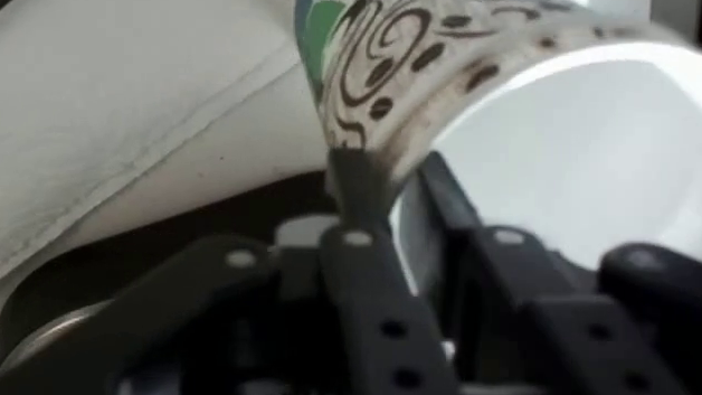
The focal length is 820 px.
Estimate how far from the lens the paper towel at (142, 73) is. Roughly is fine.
approx. 27cm
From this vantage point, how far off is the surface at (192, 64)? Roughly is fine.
approx. 27cm
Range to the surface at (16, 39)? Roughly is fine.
approx. 25cm
